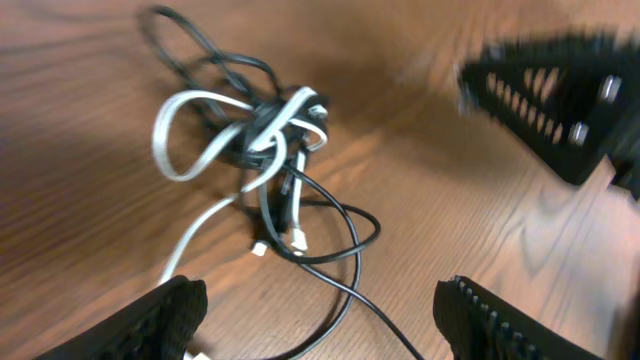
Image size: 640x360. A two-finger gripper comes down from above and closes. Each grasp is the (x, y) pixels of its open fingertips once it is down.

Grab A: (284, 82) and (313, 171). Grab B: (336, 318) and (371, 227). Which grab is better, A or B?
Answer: A

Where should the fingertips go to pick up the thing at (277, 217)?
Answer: [[246, 179], [319, 93]]

